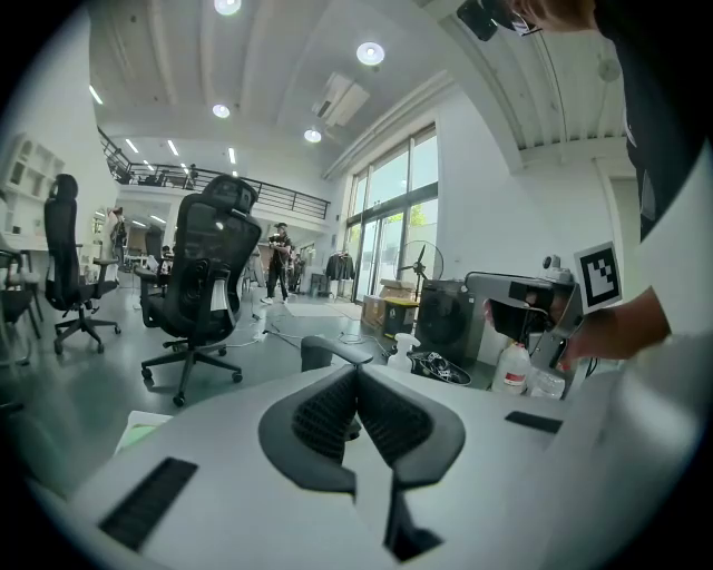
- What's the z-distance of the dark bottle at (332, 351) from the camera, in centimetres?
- Estimated at 20.0 cm.
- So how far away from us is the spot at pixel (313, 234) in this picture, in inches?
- Depth: 276.3 in.
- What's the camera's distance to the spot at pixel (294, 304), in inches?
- It's 151.6 in away.
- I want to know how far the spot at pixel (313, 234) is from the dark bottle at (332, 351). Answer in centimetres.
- ~740.9 cm
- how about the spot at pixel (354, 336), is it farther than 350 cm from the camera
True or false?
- false
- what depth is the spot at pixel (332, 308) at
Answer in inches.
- It's 158.7 in away.
